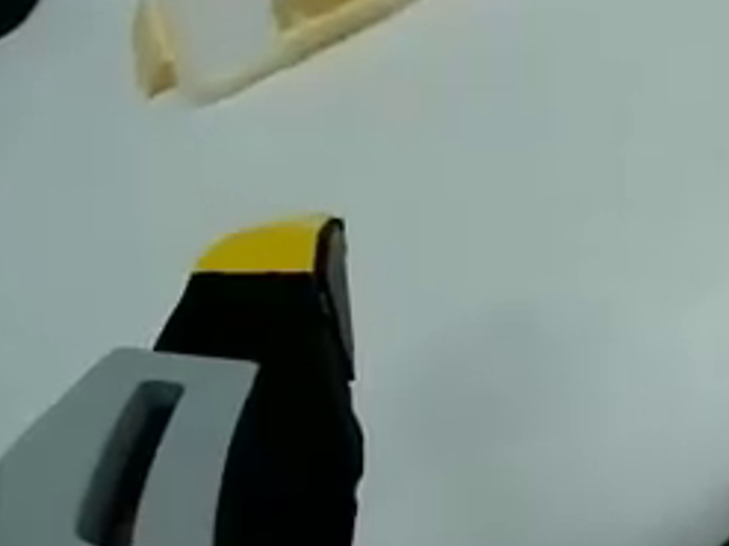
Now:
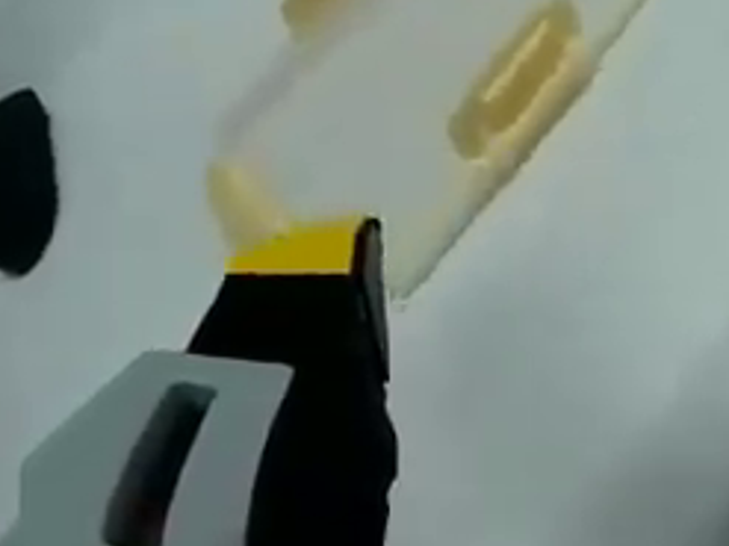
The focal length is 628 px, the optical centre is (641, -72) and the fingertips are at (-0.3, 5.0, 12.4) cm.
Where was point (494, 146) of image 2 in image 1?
[302, 26]
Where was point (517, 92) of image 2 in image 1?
out of view
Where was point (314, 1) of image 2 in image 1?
out of view
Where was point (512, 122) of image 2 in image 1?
[319, 15]
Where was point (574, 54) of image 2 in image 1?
out of view
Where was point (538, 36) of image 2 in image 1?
out of view
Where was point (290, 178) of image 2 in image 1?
[182, 21]
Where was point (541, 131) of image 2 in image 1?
[345, 32]
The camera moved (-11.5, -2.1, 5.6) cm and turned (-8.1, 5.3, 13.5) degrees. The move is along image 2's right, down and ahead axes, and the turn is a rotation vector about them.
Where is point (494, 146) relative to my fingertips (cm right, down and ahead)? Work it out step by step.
Same point in image 1: (302, 26)
Lens distortion: too large to triangulate
Depth by eye: about 17.6 cm
Right of the camera: about -4.4 cm
Down from the camera: about 6.5 cm
Offset = (right, down, depth) - fingertips = (-4.4, 6.5, 17.6) - (-0.3, 5.0, 12.4) = (-4.1, 1.5, 5.2) cm
Is that point where the fingertips would close? no
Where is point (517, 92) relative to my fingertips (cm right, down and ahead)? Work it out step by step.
Same point in image 1: out of view, so can't triangulate
Depth by eye: about 18.1 cm
Right of the camera: about -3.7 cm
Down from the camera: about 4.9 cm
Offset = (right, down, depth) - fingertips = (-3.7, 4.9, 18.1) - (-0.3, 5.0, 12.4) = (-3.4, -0.1, 5.7) cm
Is that point where the fingertips would close? no
